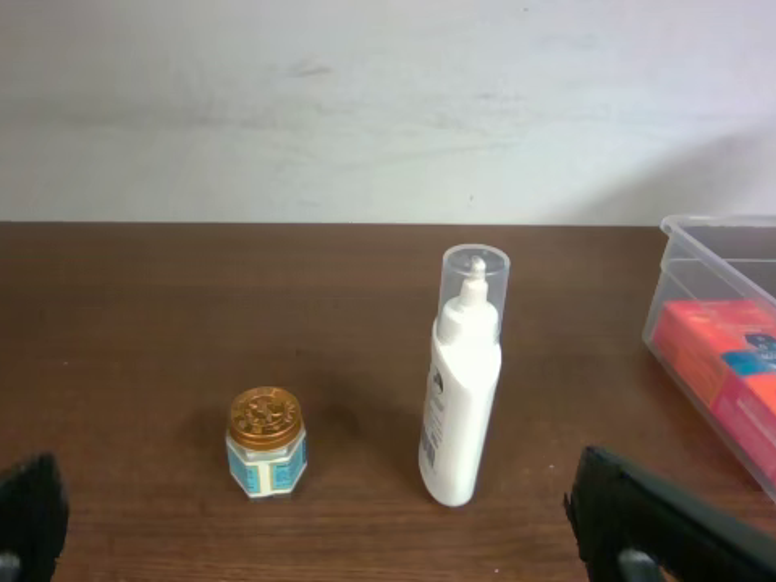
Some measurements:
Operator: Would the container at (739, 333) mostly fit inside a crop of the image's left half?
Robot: no
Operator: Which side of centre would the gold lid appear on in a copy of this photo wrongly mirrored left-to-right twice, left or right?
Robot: left
